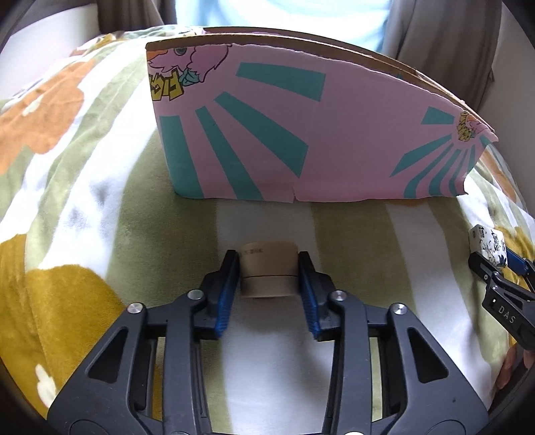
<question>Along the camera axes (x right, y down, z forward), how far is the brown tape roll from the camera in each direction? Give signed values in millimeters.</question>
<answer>(1, 31, 96)</answer>
